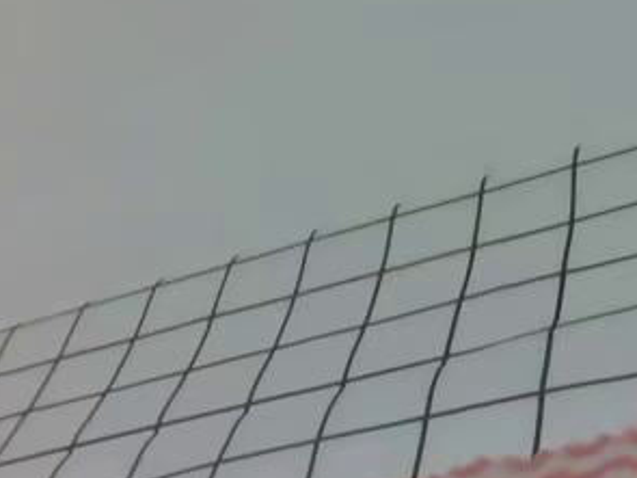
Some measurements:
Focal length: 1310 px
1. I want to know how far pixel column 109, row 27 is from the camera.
~62.6 cm
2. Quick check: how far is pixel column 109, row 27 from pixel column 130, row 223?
~11.1 cm
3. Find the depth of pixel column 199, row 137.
~65.2 cm
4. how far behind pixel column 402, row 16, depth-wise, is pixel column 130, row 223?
~9.6 cm
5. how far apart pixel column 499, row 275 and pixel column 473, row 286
~1.2 cm
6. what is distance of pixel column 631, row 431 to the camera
~43.4 cm
